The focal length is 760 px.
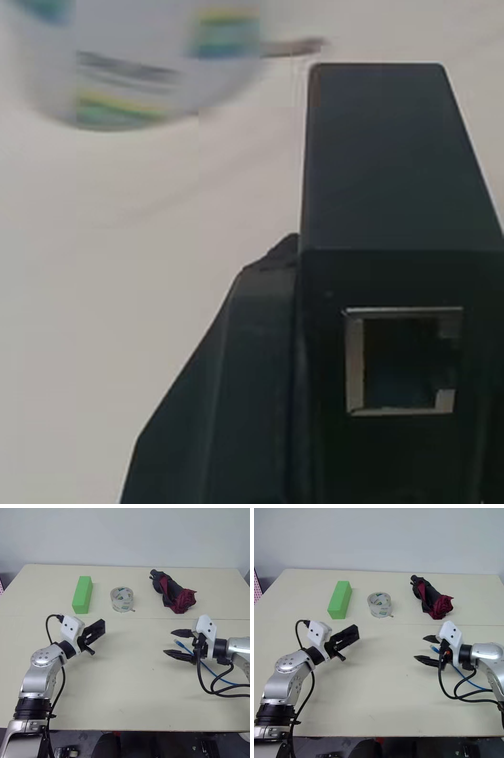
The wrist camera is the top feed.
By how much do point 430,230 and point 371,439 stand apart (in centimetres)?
2.3

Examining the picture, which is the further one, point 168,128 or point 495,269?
point 168,128

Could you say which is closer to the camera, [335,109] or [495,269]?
[495,269]

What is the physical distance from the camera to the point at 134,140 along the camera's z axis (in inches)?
9.80

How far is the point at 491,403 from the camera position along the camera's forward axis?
0.07 meters

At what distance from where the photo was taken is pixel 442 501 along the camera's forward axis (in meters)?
0.08

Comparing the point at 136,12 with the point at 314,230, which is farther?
the point at 136,12

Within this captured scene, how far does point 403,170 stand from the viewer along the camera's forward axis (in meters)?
0.08

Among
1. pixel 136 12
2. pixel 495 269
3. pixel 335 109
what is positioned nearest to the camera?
pixel 495 269

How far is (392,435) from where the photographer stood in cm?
7.7

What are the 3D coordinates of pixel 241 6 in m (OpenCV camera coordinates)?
(-0.003, -0.079, 0.241)

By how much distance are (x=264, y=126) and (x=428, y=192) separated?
175 mm

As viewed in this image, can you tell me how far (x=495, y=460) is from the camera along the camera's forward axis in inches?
3.01

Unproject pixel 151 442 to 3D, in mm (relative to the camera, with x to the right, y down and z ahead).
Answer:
(-8, 16, 67)

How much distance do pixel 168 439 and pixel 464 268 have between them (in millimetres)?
30

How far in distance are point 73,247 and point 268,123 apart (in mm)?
76

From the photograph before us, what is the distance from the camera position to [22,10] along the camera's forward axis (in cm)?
24.5

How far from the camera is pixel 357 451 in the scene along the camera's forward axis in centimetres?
7.9

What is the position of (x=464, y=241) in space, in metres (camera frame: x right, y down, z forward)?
(0.020, -0.001, 0.069)

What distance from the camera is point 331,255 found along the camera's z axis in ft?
0.23

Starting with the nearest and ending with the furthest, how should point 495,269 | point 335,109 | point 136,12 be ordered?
1. point 495,269
2. point 335,109
3. point 136,12

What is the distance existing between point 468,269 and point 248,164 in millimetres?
170

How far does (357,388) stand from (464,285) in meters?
0.01
